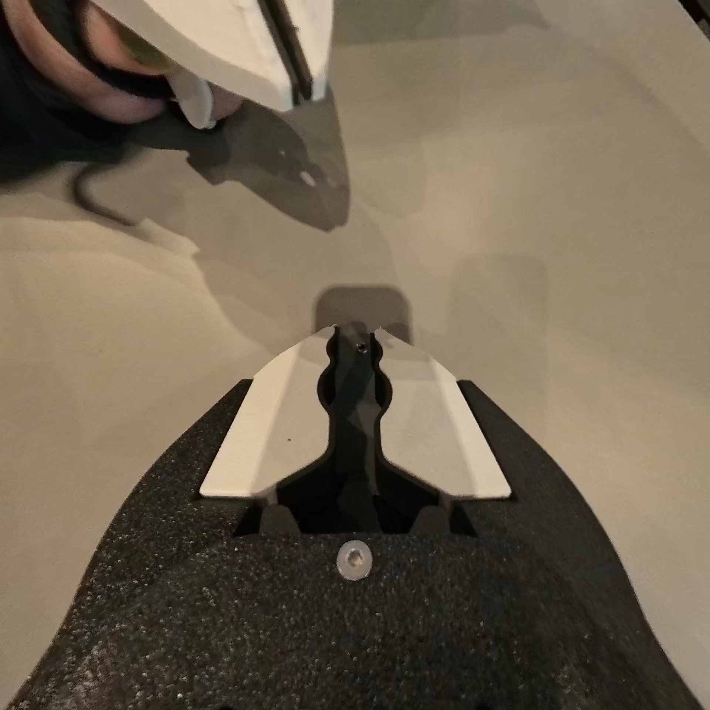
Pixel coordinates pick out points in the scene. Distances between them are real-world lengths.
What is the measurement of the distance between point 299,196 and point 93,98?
0.098 metres

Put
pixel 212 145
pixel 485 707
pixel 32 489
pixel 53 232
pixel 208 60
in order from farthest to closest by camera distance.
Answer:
pixel 212 145
pixel 53 232
pixel 32 489
pixel 208 60
pixel 485 707

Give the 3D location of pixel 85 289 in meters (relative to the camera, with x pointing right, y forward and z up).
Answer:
(-0.127, 0.141, 0.031)

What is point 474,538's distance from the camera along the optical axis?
0.051 metres

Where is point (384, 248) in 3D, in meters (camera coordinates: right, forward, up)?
(0.016, 0.162, 0.058)

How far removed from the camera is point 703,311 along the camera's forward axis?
0.558ft

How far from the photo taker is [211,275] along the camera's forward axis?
0.149 m

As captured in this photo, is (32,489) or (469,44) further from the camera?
(469,44)

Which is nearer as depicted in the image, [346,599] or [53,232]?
[346,599]

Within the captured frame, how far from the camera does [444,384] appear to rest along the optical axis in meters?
0.092

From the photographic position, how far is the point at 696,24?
9.96 inches

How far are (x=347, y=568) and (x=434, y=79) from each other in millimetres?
271

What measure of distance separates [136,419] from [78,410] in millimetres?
24

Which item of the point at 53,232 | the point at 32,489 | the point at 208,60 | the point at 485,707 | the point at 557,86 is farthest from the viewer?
the point at 557,86

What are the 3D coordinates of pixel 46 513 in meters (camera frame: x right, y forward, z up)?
(-0.121, 0.117, -0.062)

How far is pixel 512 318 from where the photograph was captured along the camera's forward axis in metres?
0.158

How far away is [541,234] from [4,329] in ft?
0.903

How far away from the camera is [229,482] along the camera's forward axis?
0.211 ft

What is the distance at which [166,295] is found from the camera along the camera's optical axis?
0.473ft

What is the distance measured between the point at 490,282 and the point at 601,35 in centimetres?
24.2

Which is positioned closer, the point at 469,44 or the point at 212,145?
the point at 212,145

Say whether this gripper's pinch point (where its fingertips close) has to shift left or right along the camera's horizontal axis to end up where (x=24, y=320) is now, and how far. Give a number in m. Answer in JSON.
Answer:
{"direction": "left", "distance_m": 0.149}

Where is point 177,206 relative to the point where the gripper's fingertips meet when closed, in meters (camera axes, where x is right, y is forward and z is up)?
(-0.094, 0.014, 0.068)

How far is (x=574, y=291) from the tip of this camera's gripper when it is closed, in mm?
126

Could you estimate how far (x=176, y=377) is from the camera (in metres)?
0.135

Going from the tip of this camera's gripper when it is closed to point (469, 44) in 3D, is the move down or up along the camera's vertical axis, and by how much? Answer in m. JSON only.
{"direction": "up", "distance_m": 0.210}

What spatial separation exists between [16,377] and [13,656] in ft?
0.337
